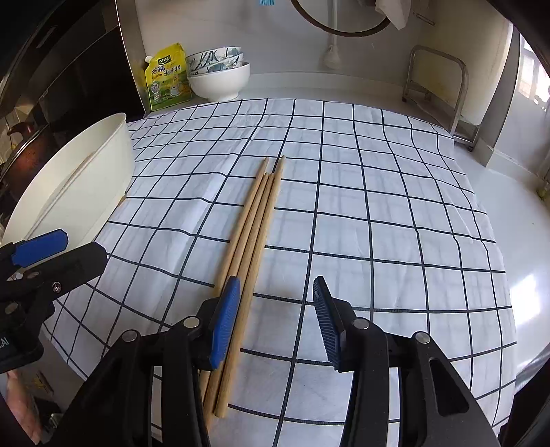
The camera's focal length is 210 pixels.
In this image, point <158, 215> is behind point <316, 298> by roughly 7.5 centimetres.
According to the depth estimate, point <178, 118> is 32.6 centimetres from the camera.
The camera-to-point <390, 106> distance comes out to 34.5 centimetres.
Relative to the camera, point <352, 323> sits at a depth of 7.6 centimetres.
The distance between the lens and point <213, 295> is 13.5 centimetres.
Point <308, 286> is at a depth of 13.9 centimetres.
